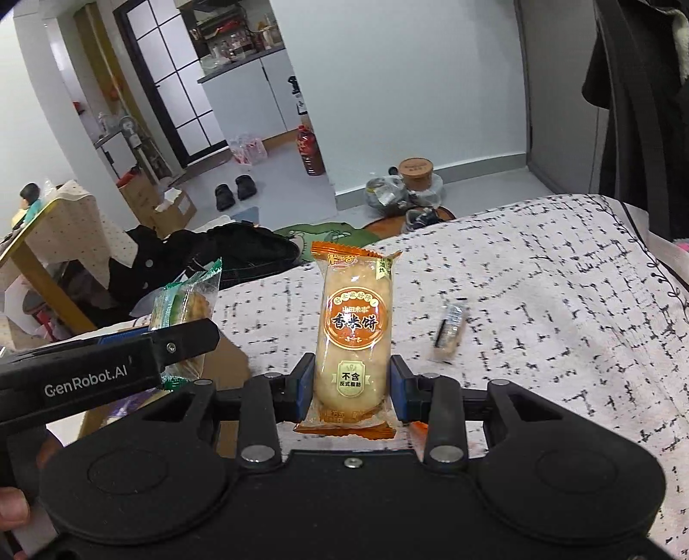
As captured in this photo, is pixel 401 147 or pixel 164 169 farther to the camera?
pixel 164 169

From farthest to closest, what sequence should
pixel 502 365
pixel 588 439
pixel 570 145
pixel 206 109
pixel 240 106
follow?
pixel 206 109 → pixel 240 106 → pixel 570 145 → pixel 502 365 → pixel 588 439

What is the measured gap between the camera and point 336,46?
95.6cm

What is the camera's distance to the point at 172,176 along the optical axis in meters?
2.673

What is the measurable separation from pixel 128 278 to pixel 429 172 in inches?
52.14

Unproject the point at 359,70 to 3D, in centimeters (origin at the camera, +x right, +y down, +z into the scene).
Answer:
(2.5, -81.6, 103.0)

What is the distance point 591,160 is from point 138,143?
10.555ft

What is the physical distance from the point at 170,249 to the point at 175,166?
1.927 metres

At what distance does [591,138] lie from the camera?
0.777 metres

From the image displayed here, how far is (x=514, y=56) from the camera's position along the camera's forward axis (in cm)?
94.6

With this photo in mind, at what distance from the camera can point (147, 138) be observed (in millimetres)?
2345

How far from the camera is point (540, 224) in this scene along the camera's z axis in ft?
1.165

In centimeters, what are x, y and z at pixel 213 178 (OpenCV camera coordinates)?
(-109.3, -83.4, 225.8)

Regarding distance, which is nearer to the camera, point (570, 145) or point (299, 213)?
point (570, 145)

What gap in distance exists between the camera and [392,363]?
0.421 feet

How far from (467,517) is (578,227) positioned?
0.406m

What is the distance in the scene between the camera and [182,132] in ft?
8.341
